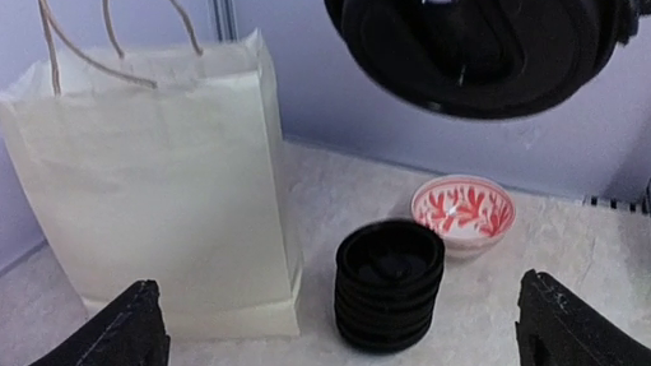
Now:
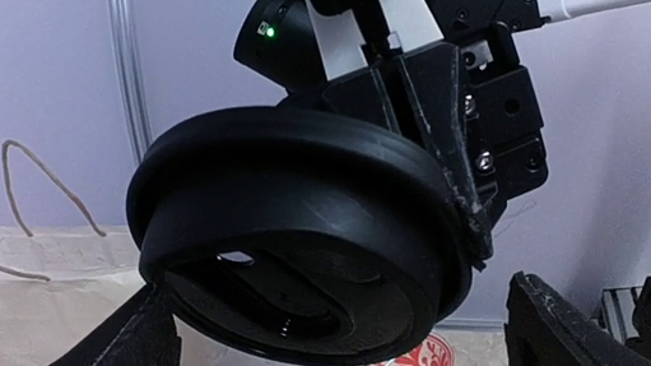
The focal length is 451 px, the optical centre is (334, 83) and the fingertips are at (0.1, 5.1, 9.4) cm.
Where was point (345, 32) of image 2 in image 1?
out of view
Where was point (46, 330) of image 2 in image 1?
[144, 143]
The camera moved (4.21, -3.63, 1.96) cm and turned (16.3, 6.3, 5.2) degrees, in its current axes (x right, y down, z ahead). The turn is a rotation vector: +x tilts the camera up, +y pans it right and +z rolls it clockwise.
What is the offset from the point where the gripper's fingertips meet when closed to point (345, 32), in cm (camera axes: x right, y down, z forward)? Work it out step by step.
Same point in image 1: out of view, so can't triangulate
Depth ≈ 17.6 cm
Right of the camera = (x - centre x) × depth / focal length = (345 - 334) × 17.6 / 451 = 0.4 cm
Down from the camera = (y - centre y) × depth / focal length = (32 - 83) × 17.6 / 451 = -2.0 cm
From the fingertips = (right, down, depth) - fingertips = (0.4, -2.0, 17.6) - (0.1, 5.1, 9.4) = (0.3, -7.1, 8.2) cm
Between the fingers? no
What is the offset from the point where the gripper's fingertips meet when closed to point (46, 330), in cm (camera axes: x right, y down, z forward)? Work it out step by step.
Same point in image 1: (144, 143)
Lens distortion: too large to triangulate
Depth ≈ 22.8 cm
Right of the camera ≈ -19.4 cm
Down from the camera ≈ 16.7 cm
From the fingertips = (right, down, depth) - fingertips = (-19.4, 16.7, 22.8) - (0.1, 5.1, 9.4) = (-19.5, 11.6, 13.4) cm
Between the fingers? no
